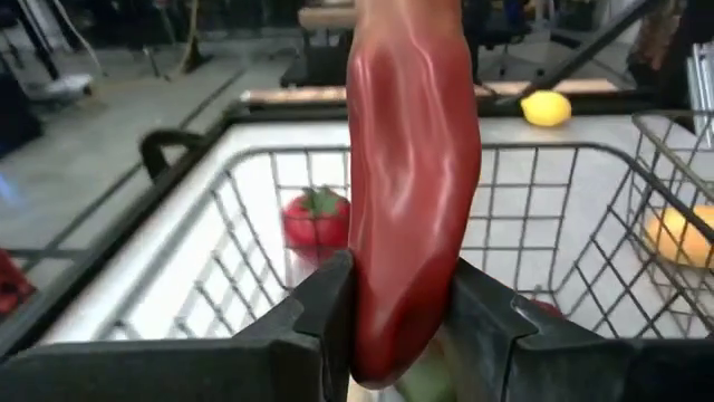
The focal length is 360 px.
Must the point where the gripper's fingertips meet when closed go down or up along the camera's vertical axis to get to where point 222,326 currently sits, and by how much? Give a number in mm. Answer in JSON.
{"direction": "down", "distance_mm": 81}

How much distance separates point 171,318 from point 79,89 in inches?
157.85

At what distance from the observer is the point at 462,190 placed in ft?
0.268

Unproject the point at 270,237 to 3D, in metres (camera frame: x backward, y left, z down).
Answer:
(-0.385, 0.096, 0.035)

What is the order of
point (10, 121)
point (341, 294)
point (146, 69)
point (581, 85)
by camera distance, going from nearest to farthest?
point (341, 294) < point (581, 85) < point (10, 121) < point (146, 69)

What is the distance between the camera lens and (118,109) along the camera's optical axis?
123.95 inches

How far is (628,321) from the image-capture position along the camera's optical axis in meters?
0.276

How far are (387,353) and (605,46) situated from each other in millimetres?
639

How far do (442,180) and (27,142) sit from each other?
363.5cm

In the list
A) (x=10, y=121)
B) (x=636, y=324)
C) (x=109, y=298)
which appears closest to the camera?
(x=636, y=324)

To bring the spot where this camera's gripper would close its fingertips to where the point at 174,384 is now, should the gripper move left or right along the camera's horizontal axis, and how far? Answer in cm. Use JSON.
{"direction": "left", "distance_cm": 2.9}

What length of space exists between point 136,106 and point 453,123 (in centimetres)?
381.8

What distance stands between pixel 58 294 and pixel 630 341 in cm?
41.8

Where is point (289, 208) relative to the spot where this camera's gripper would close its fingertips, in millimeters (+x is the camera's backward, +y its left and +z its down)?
(-218, 74, -16)

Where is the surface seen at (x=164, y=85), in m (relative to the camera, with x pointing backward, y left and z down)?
(-3.634, 1.988, -1.206)

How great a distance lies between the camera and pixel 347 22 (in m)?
1.723

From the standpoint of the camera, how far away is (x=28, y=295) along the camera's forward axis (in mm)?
1374

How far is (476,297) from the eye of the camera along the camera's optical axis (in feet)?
0.243

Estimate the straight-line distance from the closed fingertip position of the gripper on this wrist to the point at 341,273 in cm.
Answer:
2.7

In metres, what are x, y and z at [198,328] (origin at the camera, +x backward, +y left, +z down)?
(-0.294, 0.133, 0.102)

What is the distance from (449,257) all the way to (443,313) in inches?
0.65

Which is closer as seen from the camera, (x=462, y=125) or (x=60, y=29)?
(x=462, y=125)

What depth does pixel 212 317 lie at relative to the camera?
30.2 cm

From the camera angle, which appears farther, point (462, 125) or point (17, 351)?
point (17, 351)

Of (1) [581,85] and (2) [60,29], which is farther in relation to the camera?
(2) [60,29]

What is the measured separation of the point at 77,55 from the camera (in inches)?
162.63

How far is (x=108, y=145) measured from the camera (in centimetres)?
257.8
